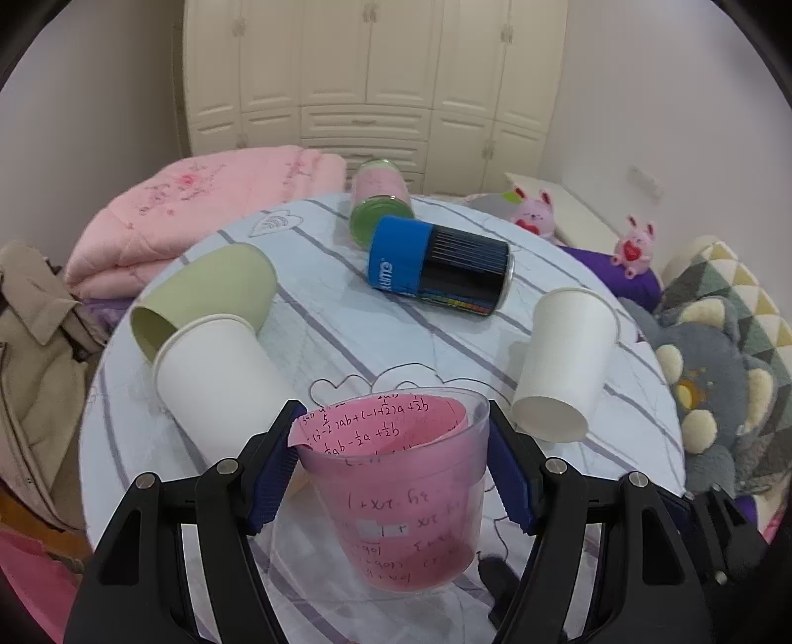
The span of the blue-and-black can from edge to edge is 0.060 metres.
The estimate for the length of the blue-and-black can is 0.109 metres.
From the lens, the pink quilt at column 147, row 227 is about 0.619 metres away.
